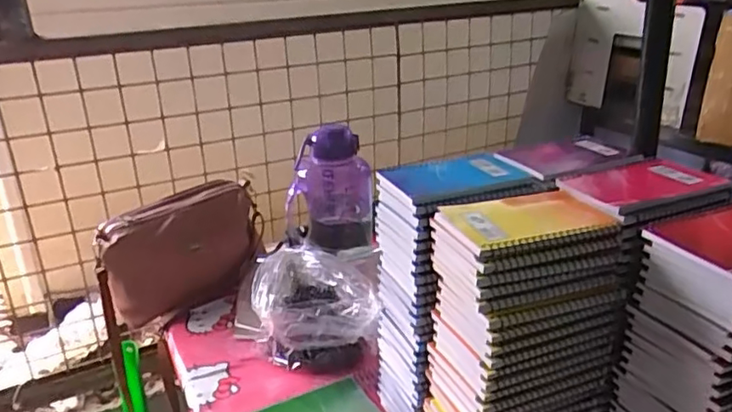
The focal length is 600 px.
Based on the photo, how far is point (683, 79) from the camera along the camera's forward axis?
113.0 centimetres

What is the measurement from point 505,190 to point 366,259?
1.302 feet

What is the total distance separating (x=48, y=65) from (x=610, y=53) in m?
1.01

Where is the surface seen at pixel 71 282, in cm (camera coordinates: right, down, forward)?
(-48.1, 12.4, 96.8)

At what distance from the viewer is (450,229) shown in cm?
49.8

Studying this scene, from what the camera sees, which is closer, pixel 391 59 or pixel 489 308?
pixel 489 308

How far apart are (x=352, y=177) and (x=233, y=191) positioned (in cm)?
19.0

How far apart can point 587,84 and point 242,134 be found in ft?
2.36

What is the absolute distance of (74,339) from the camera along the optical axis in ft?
3.29

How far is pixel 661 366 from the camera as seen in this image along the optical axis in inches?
19.01

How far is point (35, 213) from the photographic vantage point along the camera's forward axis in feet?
2.96

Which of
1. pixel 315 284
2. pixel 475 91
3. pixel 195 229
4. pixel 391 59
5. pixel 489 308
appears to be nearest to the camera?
pixel 489 308

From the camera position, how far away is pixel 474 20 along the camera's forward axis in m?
1.18

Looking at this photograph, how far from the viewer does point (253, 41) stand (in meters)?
0.96

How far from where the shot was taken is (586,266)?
49.0cm

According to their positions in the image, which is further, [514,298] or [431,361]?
[431,361]

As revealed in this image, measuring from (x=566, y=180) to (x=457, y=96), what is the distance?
2.256 ft

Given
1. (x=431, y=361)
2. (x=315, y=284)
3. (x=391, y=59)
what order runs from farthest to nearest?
(x=391, y=59) → (x=315, y=284) → (x=431, y=361)

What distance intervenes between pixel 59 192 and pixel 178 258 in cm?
20.4

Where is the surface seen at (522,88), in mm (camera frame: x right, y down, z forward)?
(329, -246, 1264)

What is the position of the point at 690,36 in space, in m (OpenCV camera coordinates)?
(0.580, -0.303, 1.080)

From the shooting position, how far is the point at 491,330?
47.8 cm

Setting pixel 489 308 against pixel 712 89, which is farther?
pixel 712 89
